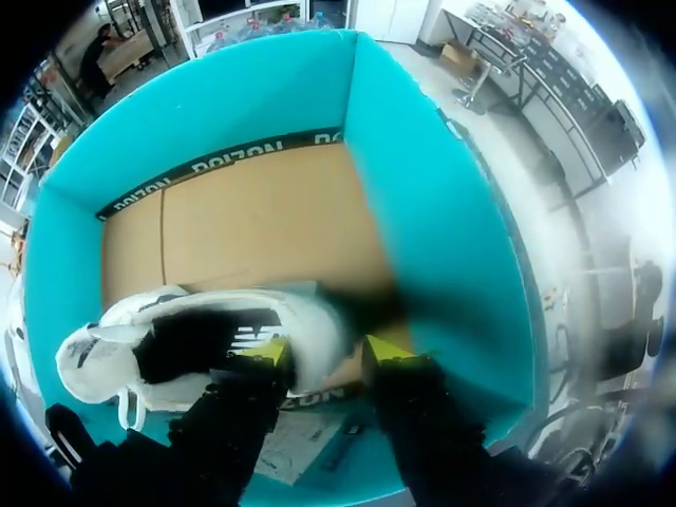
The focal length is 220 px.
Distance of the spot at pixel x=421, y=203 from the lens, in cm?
13.7 cm
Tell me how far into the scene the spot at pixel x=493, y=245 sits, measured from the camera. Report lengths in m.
0.083 m
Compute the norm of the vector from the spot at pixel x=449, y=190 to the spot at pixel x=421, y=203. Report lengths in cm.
3.2 cm
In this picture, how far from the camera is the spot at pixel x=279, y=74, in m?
0.143 m
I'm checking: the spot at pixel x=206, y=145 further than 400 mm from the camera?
No
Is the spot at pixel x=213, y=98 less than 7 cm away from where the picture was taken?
No
